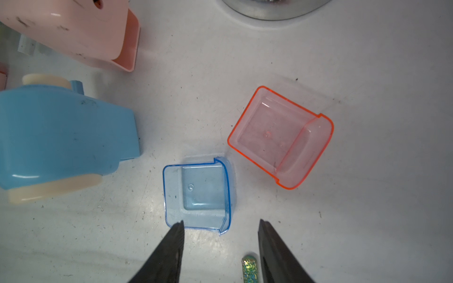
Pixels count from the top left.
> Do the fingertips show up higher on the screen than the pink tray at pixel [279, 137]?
No.
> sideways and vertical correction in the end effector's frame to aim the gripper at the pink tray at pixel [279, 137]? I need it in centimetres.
Go 5.4 cm right and 2.5 cm up.
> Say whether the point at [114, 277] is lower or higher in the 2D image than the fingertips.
In the 2D image, the point at [114, 277] appears lower than the fingertips.
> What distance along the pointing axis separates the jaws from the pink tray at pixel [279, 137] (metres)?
Estimated 0.072 m.
